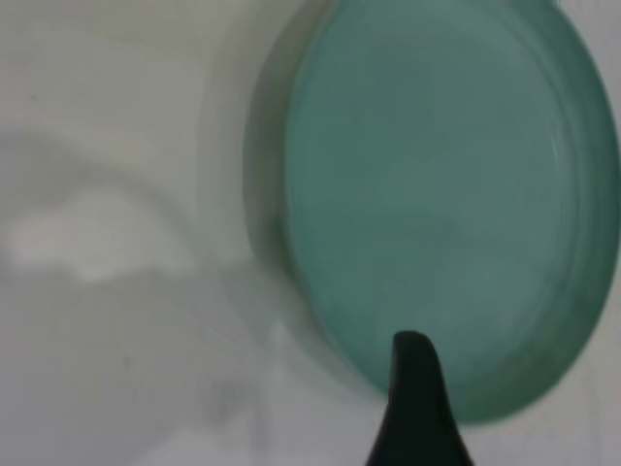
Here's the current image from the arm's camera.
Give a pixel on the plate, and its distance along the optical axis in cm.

(446,204), 26.7 cm

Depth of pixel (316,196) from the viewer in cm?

23.2

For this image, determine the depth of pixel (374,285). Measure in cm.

24.6

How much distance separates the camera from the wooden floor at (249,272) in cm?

wooden floor not visible

